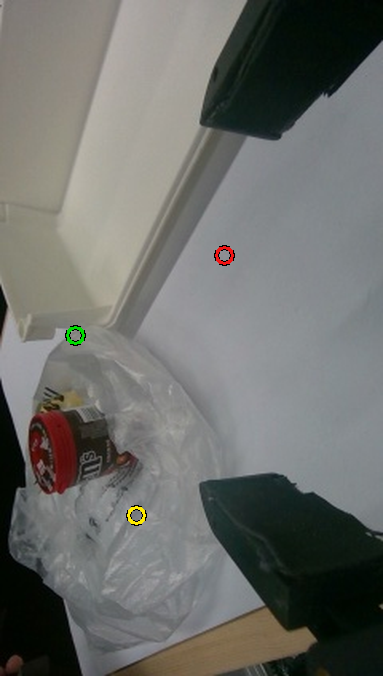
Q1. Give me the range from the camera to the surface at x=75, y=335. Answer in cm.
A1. Somewhere near 26.7 cm.

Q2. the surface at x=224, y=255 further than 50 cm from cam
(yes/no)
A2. no

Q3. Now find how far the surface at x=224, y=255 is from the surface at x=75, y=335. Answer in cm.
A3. The distance is about 12.9 cm.

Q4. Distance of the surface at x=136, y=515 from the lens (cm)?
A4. 25.5 cm, roughly.

